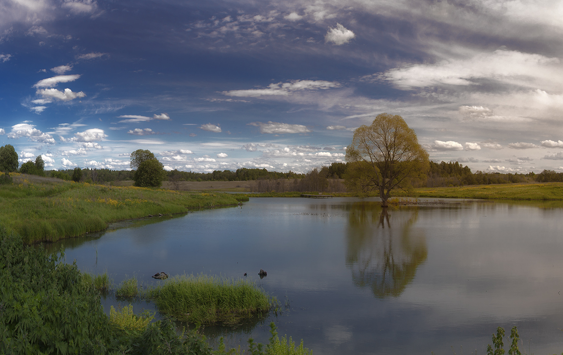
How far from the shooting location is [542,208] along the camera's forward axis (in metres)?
43.4

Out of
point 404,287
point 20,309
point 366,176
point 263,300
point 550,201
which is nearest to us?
point 20,309

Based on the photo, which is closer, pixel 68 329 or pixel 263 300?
pixel 68 329

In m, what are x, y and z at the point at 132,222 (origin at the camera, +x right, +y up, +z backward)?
(-11.38, -3.46, -28.21)

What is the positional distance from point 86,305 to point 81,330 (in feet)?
0.91

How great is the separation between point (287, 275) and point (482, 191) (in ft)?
243

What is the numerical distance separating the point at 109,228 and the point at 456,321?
2167 cm

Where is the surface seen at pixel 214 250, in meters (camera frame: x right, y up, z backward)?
(-3.16, -3.43, -17.40)

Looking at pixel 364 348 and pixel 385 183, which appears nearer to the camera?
pixel 364 348

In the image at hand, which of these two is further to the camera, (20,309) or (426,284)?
(426,284)

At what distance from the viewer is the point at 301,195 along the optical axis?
7925 cm

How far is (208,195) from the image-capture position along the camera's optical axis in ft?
177

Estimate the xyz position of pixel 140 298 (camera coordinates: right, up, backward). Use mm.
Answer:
(-3819, -3276, -9946)

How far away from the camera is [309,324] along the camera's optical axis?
8.44 metres

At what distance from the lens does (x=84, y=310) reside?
4092mm

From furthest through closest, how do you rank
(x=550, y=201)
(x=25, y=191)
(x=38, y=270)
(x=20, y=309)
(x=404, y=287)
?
(x=550, y=201), (x=25, y=191), (x=404, y=287), (x=38, y=270), (x=20, y=309)

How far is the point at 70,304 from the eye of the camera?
3981 mm

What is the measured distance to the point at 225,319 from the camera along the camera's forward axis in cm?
848

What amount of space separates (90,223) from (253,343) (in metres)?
20.3

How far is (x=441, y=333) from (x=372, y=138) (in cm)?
3428

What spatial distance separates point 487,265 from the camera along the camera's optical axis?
49.3 feet

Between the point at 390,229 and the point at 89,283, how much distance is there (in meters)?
19.5

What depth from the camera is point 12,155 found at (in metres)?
76.2
